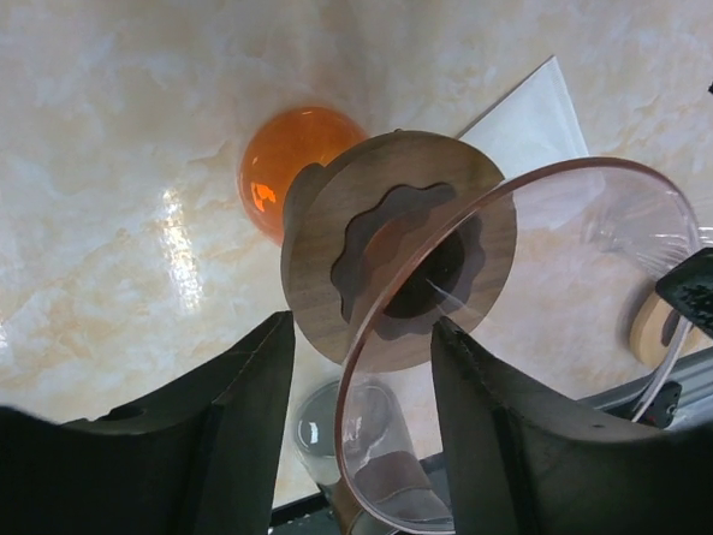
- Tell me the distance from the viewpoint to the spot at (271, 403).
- about 0.112m
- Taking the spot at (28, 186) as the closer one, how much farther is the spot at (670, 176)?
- about 0.183m
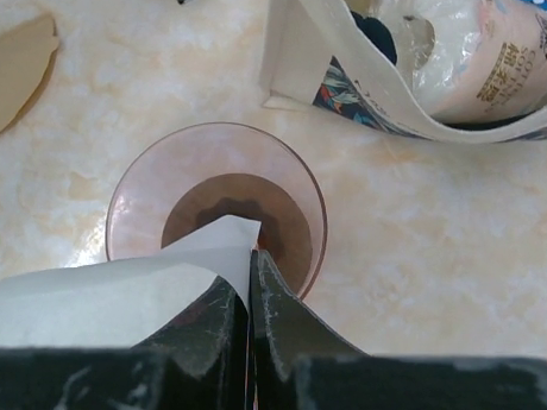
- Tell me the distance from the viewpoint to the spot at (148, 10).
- about 0.514m
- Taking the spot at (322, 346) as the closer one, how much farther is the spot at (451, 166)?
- about 0.381m
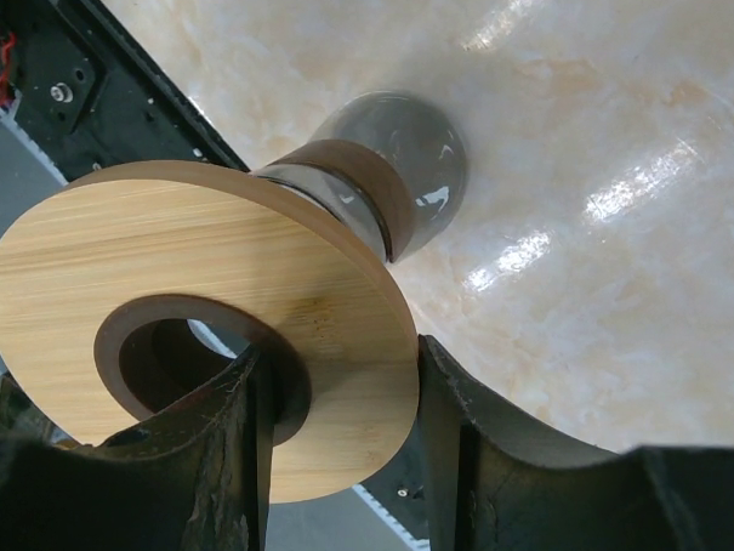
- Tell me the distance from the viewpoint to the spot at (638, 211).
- about 0.240m
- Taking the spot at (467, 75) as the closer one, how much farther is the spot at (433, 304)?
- about 0.071m
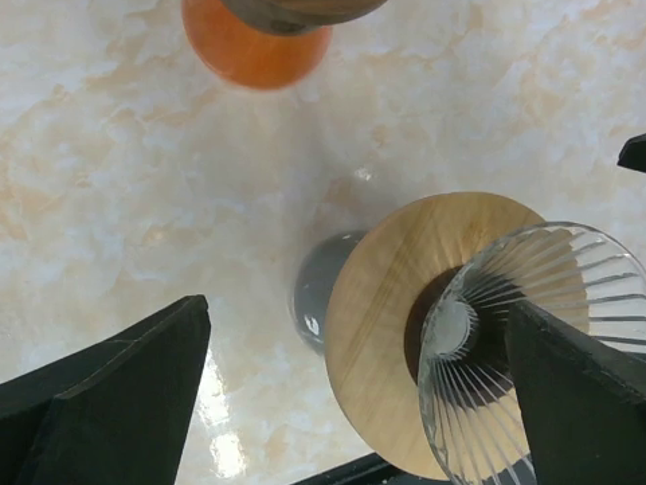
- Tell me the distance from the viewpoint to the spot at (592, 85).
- about 0.394m
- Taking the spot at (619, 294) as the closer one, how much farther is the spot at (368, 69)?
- about 0.158m
